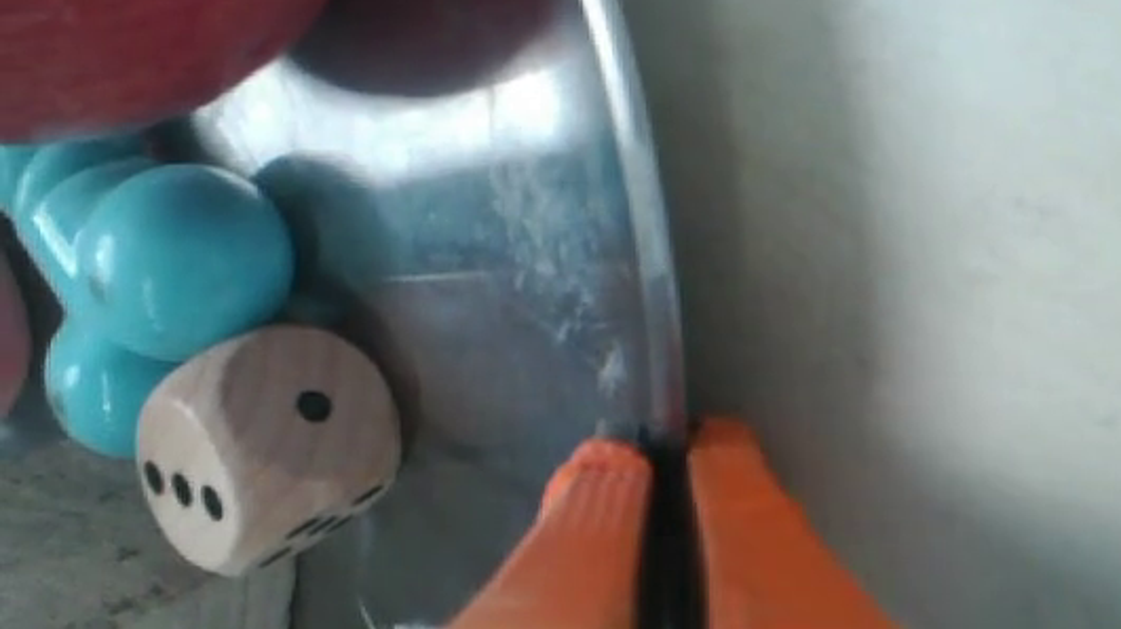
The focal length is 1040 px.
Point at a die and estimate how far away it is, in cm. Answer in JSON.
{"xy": [264, 448], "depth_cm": 14.2}
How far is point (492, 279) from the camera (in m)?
0.140
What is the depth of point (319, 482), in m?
0.146
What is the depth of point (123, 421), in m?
0.156
